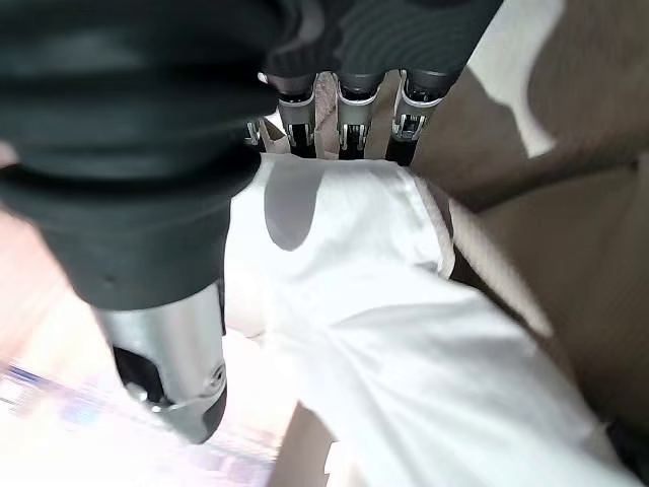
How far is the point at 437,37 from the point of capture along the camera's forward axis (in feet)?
0.237

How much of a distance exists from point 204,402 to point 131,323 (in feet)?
0.101

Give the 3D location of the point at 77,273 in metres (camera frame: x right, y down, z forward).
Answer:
(-0.044, 0.003, 0.060)

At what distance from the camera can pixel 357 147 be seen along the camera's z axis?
0.152 m

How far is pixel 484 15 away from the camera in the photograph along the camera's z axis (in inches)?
2.73

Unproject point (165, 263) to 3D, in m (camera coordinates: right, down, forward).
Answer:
(-0.028, 0.001, 0.062)

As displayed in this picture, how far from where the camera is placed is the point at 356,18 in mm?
66

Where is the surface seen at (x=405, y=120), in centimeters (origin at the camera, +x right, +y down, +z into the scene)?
(3.9, -5.6, 13.0)

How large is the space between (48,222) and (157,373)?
0.041 meters

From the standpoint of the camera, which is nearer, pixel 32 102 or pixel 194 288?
pixel 32 102

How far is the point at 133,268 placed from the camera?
6.0 centimetres

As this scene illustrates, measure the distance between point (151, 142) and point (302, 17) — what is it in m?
0.039

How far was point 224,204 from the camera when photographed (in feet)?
0.211

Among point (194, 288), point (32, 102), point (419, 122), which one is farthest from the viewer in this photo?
point (419, 122)

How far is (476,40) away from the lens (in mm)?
75

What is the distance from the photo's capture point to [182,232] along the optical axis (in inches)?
2.41

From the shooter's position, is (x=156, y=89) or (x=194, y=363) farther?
(x=194, y=363)

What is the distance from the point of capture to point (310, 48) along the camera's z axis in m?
0.071

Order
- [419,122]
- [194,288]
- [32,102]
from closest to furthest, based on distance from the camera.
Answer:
[32,102], [194,288], [419,122]

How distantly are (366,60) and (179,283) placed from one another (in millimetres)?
67

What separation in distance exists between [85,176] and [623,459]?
0.556 feet

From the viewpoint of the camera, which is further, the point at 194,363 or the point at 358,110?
the point at 358,110

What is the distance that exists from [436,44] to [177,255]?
0.075 meters
